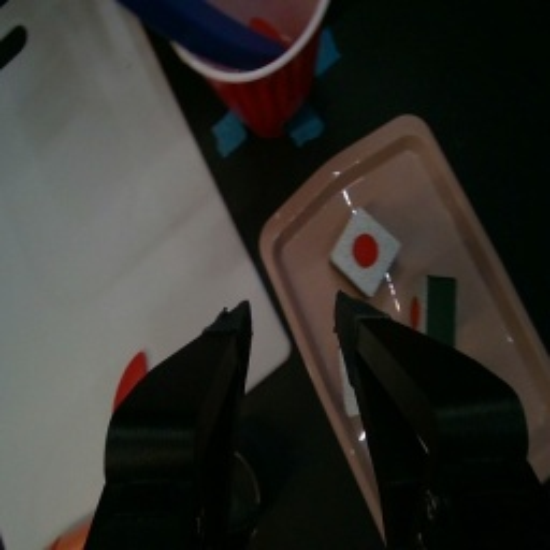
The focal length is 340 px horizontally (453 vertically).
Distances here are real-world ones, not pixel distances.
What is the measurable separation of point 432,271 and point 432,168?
5.9cm

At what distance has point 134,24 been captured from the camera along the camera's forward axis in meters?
0.297

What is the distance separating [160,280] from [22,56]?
212 mm

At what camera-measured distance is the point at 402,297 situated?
25.2 cm

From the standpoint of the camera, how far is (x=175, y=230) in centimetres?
27.8

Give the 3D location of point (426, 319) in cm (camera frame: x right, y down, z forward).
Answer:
(9.4, 2.0, 21.1)

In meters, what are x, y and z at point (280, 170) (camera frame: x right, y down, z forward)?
(0.003, -0.064, 0.272)

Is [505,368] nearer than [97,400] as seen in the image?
Yes

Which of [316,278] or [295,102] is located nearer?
[295,102]

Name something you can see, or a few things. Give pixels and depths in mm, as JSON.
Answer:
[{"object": "pink tray", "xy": [441, 183], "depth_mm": 251}]

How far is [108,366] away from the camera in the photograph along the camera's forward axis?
0.276 metres

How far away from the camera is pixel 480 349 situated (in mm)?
243

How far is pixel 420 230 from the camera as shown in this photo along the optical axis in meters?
0.254

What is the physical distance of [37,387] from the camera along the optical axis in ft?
0.929

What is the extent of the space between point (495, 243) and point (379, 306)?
0.092m

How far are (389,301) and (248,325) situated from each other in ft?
0.489

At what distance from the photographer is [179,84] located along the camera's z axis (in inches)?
11.35

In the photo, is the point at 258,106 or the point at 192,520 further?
the point at 258,106
